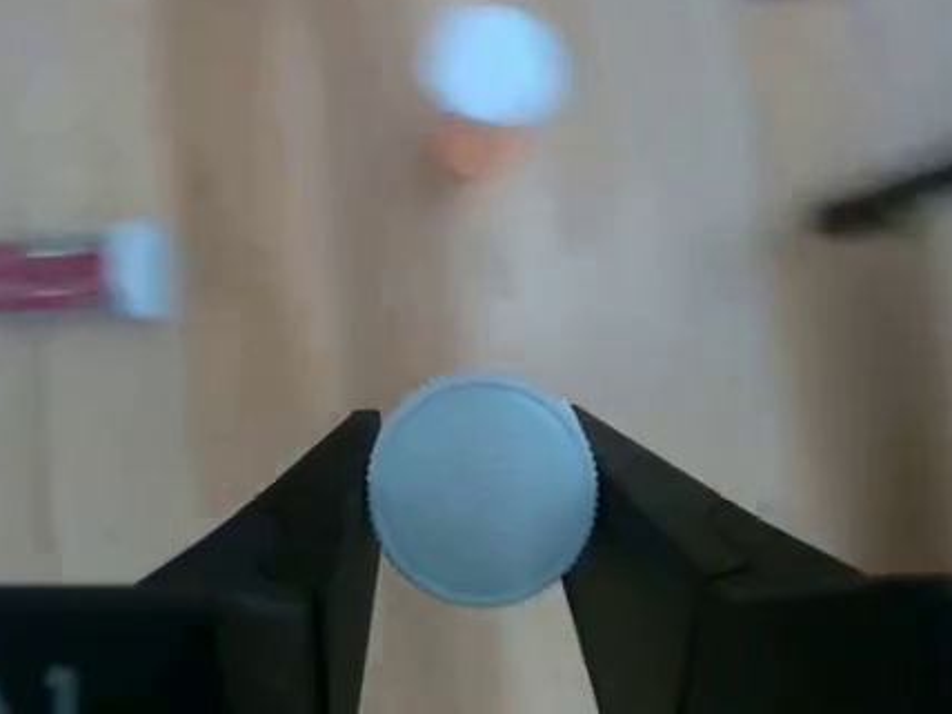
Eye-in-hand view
I need to point straight at the upright orange bottle seen at 492,74. How much left/right, how much up/down?
right: 1 centimeter, then up: 5 centimeters
Estimate how far the maroon bottle seen at 38,274 sits to the left or right of the gripper tips.
left: 11 centimeters
How much further along its pointing direction must the tool tip go to reach the level of the upright orange bottle seen at 492,74?
7 centimeters
Moving forward 4 centimeters along where it's aimed, does the hand stay short of the maroon bottle seen at 38,274? Reply YES or NO.
YES
